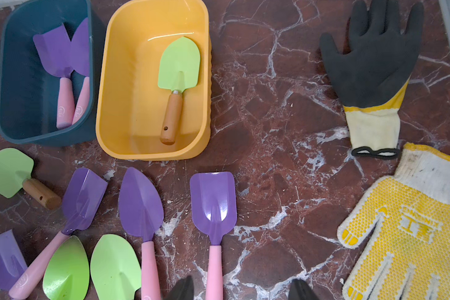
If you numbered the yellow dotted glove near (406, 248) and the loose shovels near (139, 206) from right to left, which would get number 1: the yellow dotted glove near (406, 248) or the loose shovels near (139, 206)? The yellow dotted glove
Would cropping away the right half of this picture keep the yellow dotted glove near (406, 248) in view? No
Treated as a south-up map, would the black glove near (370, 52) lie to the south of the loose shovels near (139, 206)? Yes
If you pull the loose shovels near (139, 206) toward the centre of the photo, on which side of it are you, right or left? Right
